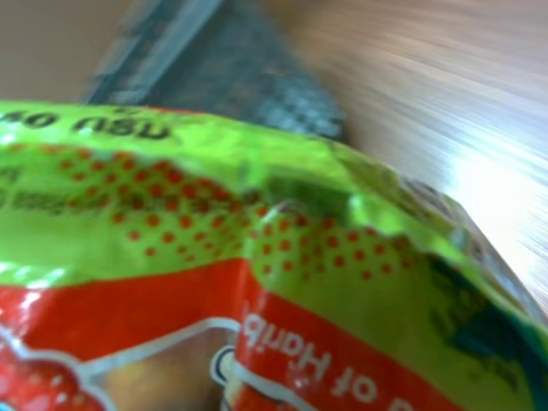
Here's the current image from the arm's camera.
Q: Estimate the real-world distance between the surface at 383,115 and the surface at 314,86.
A. 18.3 inches
B. 4.9 inches
C. 35.5 inches
D. 9.5 inches
A: B
Q: From this vantage point, how far off is the surface at 47,85?
A. 59.6 inches
B. 114.4 inches
C. 219.5 inches
D. 31.1 inches
A: D
Q: does the camera sit more than 8.4 inches from the surface at 531,224
A. Yes
B. No
A: A
Q: dist the surface at 47,85 to the surface at 391,57?
A. 8.9 inches
B. 15.9 inches
C. 5.0 inches
D. 28.5 inches
A: D
Q: Looking at this photo, what's the depth of the surface at 400,133?
A. 88.4 inches
B. 189.9 inches
C. 41.1 inches
D. 19.1 inches
A: D
Q: What's the depth to the surface at 391,57?
A. 41.9 inches
B. 22.1 inches
A: B
